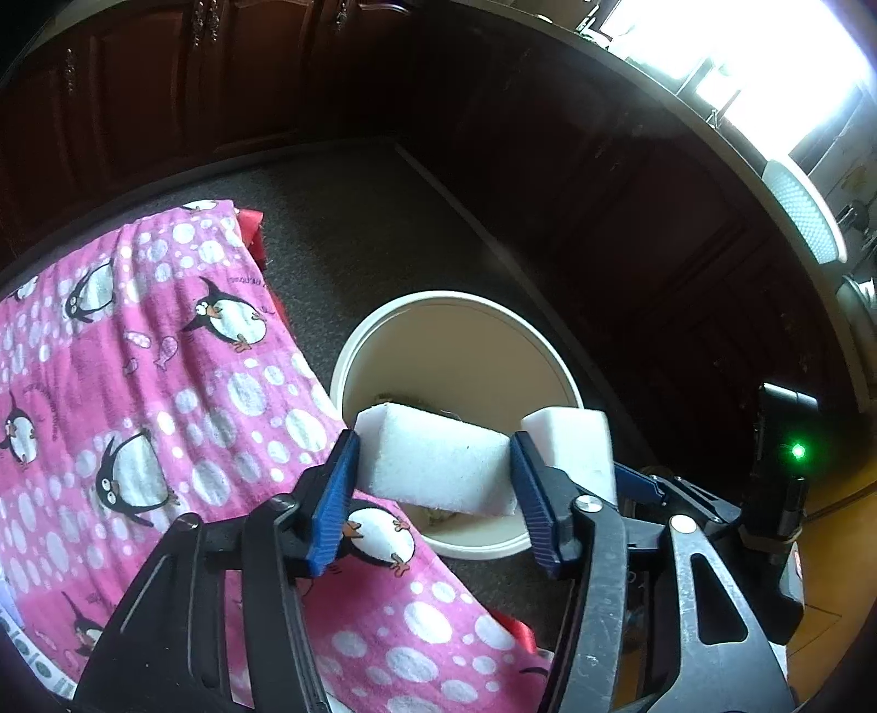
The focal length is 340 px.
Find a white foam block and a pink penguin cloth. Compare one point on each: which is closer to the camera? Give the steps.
White foam block: at (421, 459), depth ~ 10.6 cm
Pink penguin cloth: at (157, 387), depth ~ 13.7 cm
Depths: 10.6 < 13.7
Closer: white foam block
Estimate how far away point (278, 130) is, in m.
0.89
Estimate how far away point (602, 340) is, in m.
0.93
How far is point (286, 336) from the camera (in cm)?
18.8
